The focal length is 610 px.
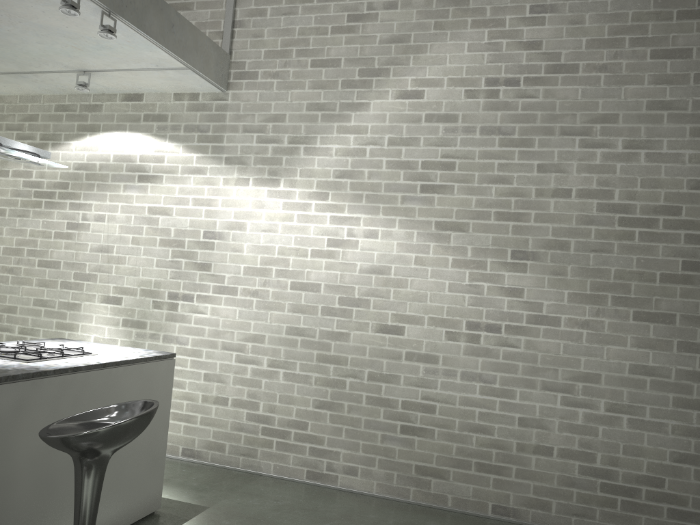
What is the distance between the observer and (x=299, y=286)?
4668 millimetres

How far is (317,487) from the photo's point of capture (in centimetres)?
447

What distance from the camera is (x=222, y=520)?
3702 mm

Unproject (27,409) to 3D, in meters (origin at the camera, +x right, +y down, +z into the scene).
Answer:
(-1.43, 0.65, 2.69)

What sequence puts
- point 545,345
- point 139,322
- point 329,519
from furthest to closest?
point 139,322, point 545,345, point 329,519

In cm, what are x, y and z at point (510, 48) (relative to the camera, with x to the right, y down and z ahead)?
(114, -152, 433)

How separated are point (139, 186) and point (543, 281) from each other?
336cm

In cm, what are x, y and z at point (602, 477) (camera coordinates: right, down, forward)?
(165, 141, 397)

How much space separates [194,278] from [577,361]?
2969mm

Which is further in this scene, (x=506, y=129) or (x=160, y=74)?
(x=160, y=74)

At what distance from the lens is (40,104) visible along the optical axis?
5.51m

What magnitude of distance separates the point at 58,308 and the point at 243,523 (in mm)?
2764

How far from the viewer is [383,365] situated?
4.43 meters

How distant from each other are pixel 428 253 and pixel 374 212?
512 mm

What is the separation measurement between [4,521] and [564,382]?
3.29 m

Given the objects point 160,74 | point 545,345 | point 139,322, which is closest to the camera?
point 545,345

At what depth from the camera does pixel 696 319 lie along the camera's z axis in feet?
12.7

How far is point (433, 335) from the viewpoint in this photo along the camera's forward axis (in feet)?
14.3

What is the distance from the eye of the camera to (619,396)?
13.0 feet

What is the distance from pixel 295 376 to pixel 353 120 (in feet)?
6.56

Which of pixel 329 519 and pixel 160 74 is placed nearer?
pixel 329 519

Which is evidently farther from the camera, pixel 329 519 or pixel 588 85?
pixel 588 85

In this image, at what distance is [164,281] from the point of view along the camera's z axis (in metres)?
5.01
